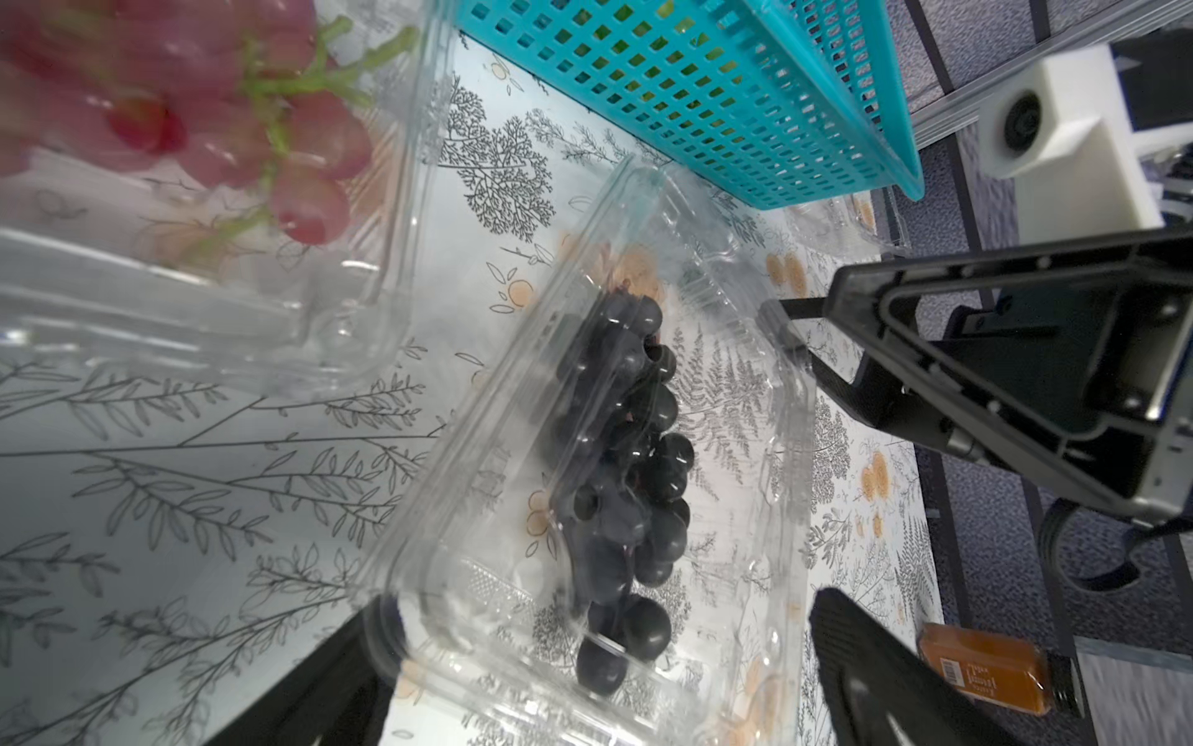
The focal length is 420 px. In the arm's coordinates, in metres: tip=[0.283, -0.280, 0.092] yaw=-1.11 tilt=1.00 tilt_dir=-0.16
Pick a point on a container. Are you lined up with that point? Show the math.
Container: at (486, 566)
Where the gripper would land, going straight down: (461, 570)
Gap right in the image ~ 0.009 m
Gap up in the image ~ 0.001 m
Image right, in the arm's axes = (cos(yaw), sin(yaw)) = (cos(-1.11), sin(-1.11)) = (0.445, -0.896)
Image up, in the arm's axes = (-sin(yaw), cos(yaw)) = (0.896, 0.445)
Move = gap right * image right + gap up * image up = 0.009 * (0.445, -0.896) + 0.001 * (0.896, 0.445) = (0.005, -0.008) m
Goal = tip + move = (0.283, -0.280) + (0.005, -0.008) = (0.288, -0.288) m
Distance to move = sqrt(0.005**2 + (-0.008)**2) = 0.009 m
Lined up (within 0.02 m)? 0.009 < 0.02, so yes
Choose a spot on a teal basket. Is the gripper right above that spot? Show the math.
Teal basket: at (760, 89)
Where the gripper would land, going straight down: (461, 570)
Gap right in the image ~ 0.095 m
Gap up in the image ~ 0.202 m
Image right, in the arm's axes = (cos(yaw), sin(yaw)) = (cos(-1.11), sin(-1.11)) = (0.445, -0.896)
Image up, in the arm's axes = (-sin(yaw), cos(yaw)) = (0.896, 0.445)
Move = gap right * image right + gap up * image up = 0.095 * (0.445, -0.896) + 0.202 * (0.896, 0.445) = (0.223, 0.005) m
Goal = tip + move = (0.283, -0.280) + (0.223, 0.005) = (0.506, -0.275) m
Distance to move = sqrt(0.223**2 + 0.005**2) = 0.223 m
Lined up (within 0.02 m)? 0.223 >= 0.02, so no
